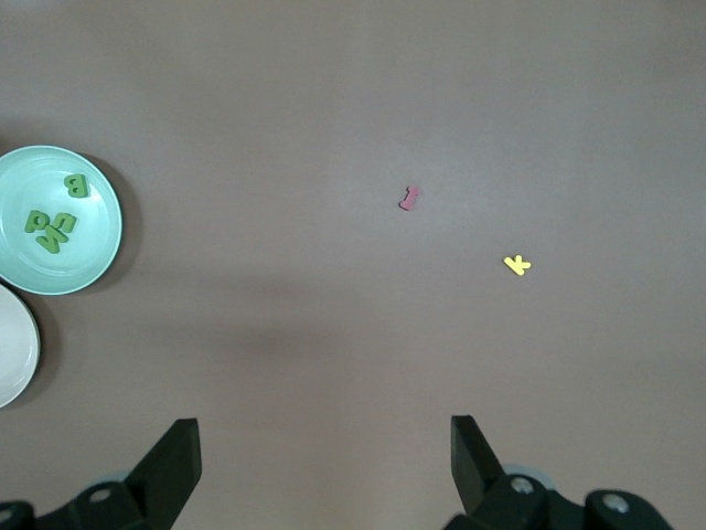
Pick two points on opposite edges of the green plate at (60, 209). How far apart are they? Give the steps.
Physical size ≈ 19.4 cm
Edge pixels: (61, 148), (61, 294)
Size in the image = 294 - 148 = 146 px
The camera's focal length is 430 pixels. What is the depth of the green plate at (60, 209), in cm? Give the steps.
Depth = focal length * physical size / size in the image = 430 * 19.4 / 146 = 57.1 cm
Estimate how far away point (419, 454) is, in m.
0.623
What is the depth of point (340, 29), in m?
0.567
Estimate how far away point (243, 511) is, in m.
0.631
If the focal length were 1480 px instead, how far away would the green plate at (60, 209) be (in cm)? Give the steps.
Depth = focal length * physical size / size in the image = 1480 * 19.4 / 146 = 196.7 cm
